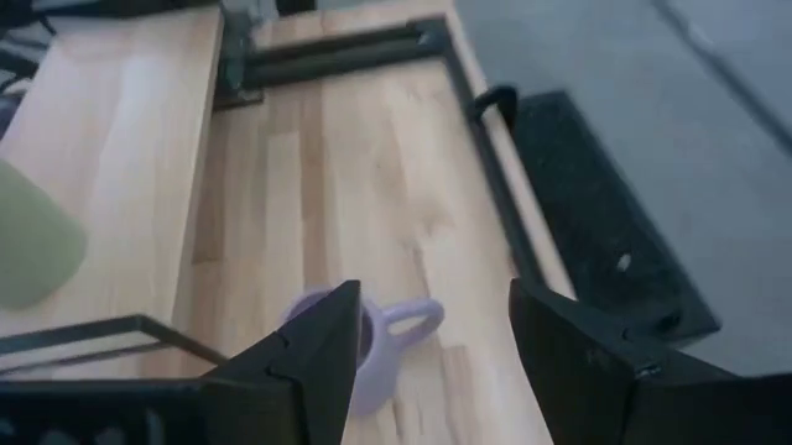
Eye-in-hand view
the purple mug relative offset (hand frame)	23 mm left, 129 mm down and 146 mm forward.
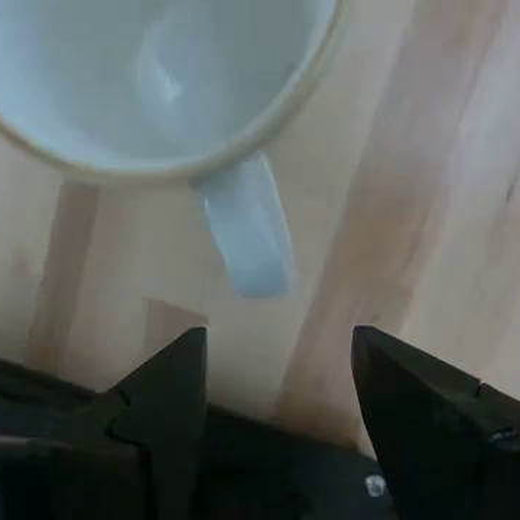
the white mug relative offset (hand frame)	52 mm left, 55 mm up and 133 mm forward.
